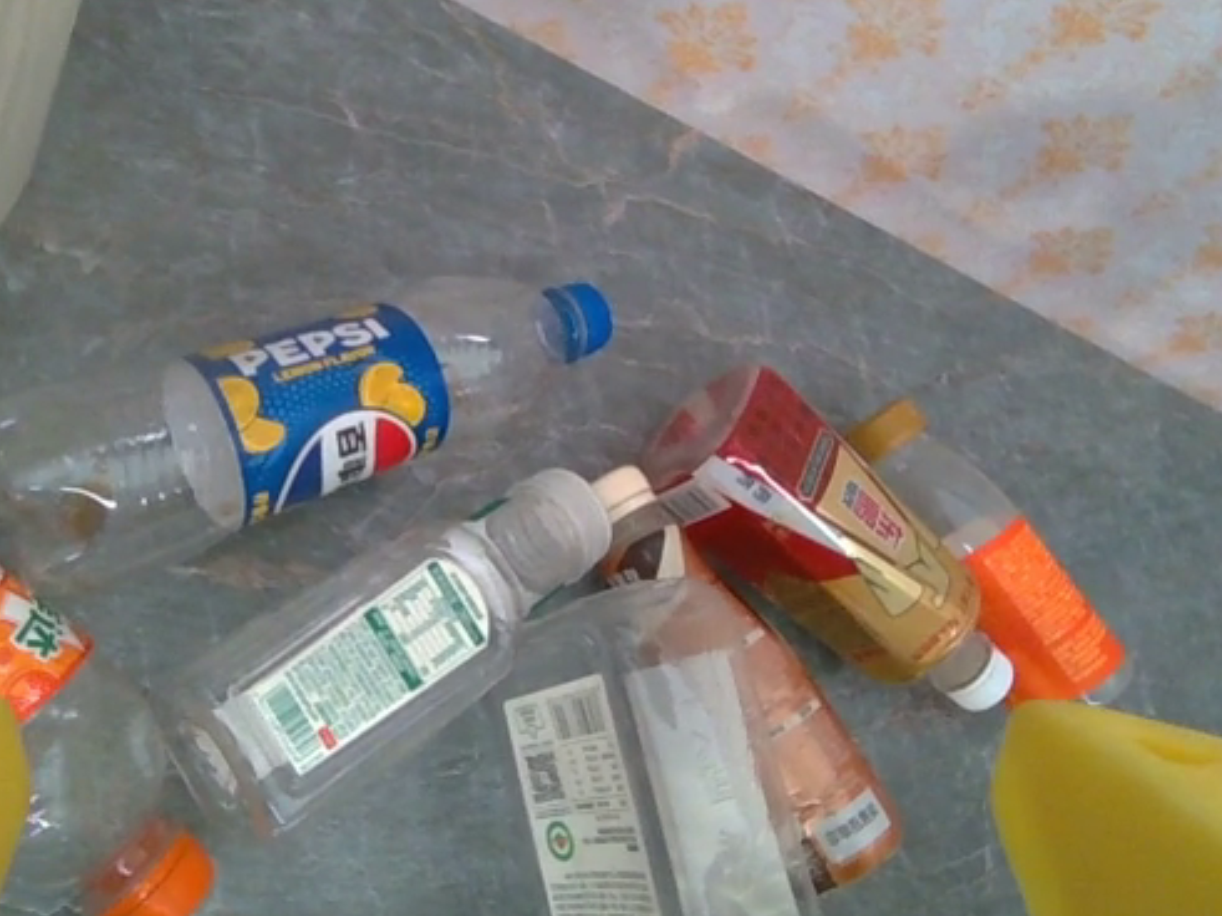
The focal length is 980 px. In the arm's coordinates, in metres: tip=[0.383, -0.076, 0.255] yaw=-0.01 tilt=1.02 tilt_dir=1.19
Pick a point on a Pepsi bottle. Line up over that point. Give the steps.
Pepsi bottle: at (309, 419)
Going straight down, the gripper lands at: (121, 827)
Gap right in the image ~ 0.034 m
Gap up in the image ~ 0.115 m
Image right, in the arm's axes = (cos(yaw), sin(yaw)) = (cos(-0.01), sin(-0.01)) = (1.000, -0.010)
Image up, in the arm's axes = (-sin(yaw), cos(yaw)) = (0.010, 1.000)
Move = gap right * image right + gap up * image up = 0.034 * (1.000, -0.010) + 0.115 * (0.010, 1.000) = (0.035, 0.115) m
Target = tip + move = (0.383, -0.076) + (0.035, 0.115) = (0.418, 0.039) m
Distance to move = sqrt(0.035**2 + 0.115**2) = 0.120 m
Already lined up (within 0.02 m)? 0.120 >= 0.02, so no
